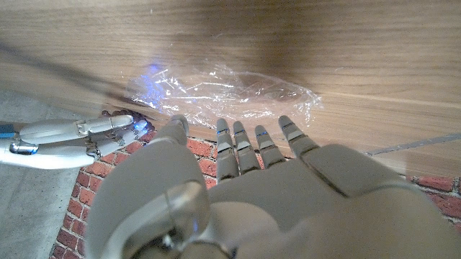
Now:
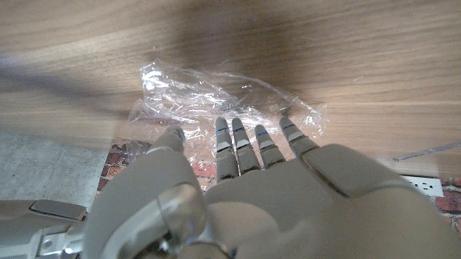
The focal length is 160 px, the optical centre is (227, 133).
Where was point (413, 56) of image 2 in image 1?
[385, 53]
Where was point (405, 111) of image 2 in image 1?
[378, 106]
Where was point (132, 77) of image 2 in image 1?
[127, 39]
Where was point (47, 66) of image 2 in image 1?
[39, 15]
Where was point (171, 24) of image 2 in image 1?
out of view
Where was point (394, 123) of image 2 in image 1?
[369, 117]
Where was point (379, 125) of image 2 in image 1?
[356, 118]
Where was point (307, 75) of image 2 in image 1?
[294, 59]
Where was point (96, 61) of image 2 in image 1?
[91, 17]
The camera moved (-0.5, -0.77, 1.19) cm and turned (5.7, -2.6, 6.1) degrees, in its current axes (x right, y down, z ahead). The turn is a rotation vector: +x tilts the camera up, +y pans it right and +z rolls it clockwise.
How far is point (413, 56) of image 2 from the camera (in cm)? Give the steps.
Match in image 1: (385, 53)
Lens distortion: small, but non-square pixels can throw off triangulation
Depth by eye ≈ 9.4 cm
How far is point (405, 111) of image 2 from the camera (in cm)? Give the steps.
Match in image 1: (378, 106)
Lens distortion: small
Without the rotation = (378, 106) rotated by (-5.7, 2.6, -6.1) degrees = (386, 105)
Shift in x = 386 − 405 = -19 px
Pixels from centre = 386 − 227 = 159 px
Depth = (focal length × move right − pixels from centre × move ahead) ÷ shift = (160 × (-0.5) − 159 × 1.19) ÷ (-19) = (-80 − 189.21) ÷ (-19) = -269.21 ÷ (-19) = 14.2 cm
